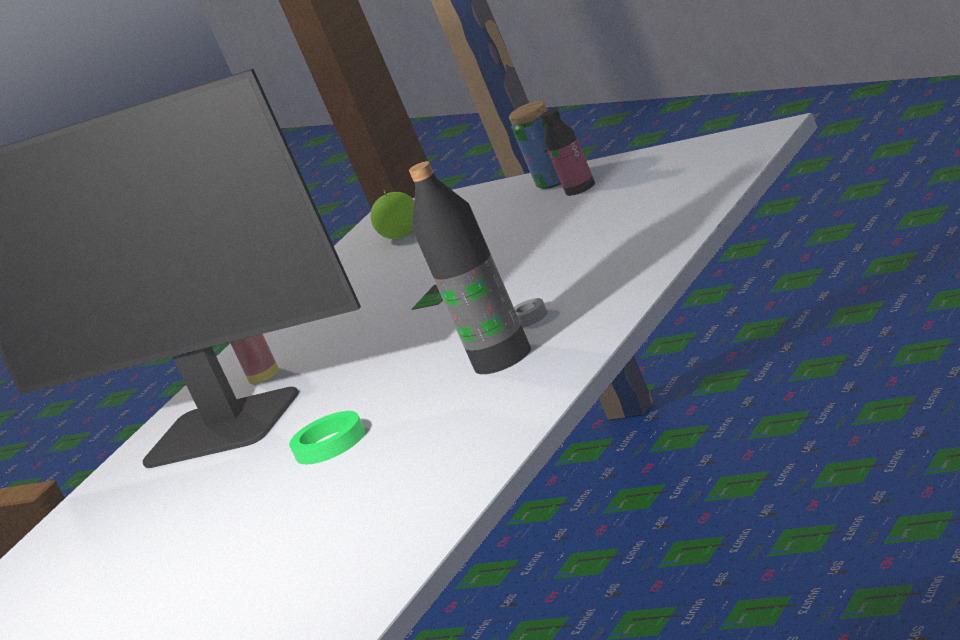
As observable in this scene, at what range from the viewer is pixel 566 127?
4164 mm

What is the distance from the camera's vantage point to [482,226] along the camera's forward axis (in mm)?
4234

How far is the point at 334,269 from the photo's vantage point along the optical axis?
11.905ft

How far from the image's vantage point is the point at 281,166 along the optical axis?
3.578 metres

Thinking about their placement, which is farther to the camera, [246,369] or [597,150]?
[597,150]

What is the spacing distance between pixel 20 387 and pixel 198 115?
0.601 m

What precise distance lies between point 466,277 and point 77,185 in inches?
23.92

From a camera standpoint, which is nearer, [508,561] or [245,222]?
[245,222]

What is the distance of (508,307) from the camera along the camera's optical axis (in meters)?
3.587

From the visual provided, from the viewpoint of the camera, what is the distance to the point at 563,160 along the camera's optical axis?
13.675ft

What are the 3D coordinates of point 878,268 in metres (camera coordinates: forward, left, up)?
(5.801, -0.912, 0.118)

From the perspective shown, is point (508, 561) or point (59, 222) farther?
point (508, 561)

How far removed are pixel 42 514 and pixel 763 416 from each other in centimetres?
150.1

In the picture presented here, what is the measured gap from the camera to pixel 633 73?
7.737 metres

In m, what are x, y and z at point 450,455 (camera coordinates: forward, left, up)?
(3.384, 0.039, -0.181)

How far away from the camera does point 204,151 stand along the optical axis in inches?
142.05

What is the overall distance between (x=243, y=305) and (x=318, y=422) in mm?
220

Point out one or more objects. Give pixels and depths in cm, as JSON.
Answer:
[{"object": "jar", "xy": [534, 143], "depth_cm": 424.1}]
